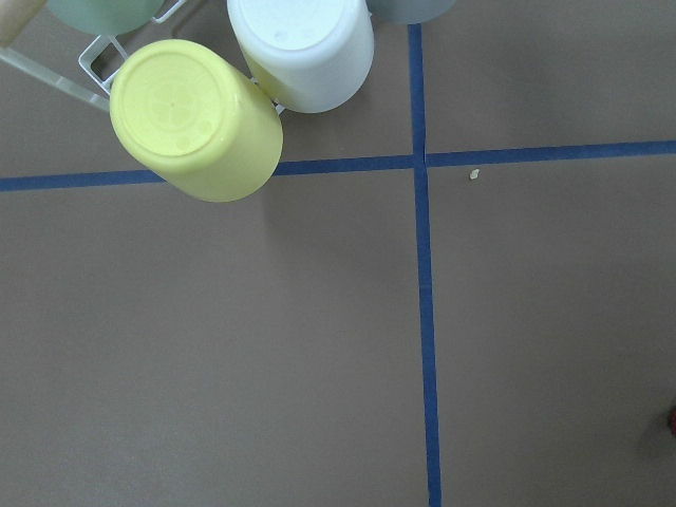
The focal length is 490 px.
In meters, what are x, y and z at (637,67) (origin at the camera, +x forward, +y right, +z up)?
(0.353, 0.216, 0.137)

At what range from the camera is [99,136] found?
1.211 ft

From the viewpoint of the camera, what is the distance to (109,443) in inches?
14.98

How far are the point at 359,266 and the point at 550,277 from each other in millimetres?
141

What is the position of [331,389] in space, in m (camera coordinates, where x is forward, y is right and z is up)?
(0.373, -0.006, -0.101)

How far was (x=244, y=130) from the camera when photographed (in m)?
0.223

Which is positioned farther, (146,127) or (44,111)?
(44,111)

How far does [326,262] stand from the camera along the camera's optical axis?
1.207ft

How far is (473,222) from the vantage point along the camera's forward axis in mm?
363

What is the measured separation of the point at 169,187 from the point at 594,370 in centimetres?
34.5

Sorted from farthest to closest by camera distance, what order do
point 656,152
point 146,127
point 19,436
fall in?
point 19,436 > point 656,152 > point 146,127

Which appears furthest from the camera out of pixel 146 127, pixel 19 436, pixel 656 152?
pixel 19 436

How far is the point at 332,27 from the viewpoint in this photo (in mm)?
209

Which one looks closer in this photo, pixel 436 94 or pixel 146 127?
pixel 146 127

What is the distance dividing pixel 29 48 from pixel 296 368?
1.031ft

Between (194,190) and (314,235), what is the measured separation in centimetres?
12.9

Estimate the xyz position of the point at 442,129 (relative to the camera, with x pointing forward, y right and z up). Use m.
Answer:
(0.360, 0.076, 0.093)

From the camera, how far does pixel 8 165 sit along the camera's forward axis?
0.373 meters

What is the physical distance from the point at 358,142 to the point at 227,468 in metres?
0.268

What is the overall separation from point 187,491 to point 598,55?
448mm

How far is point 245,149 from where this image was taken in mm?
232

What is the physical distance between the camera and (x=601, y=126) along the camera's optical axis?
14.02 inches
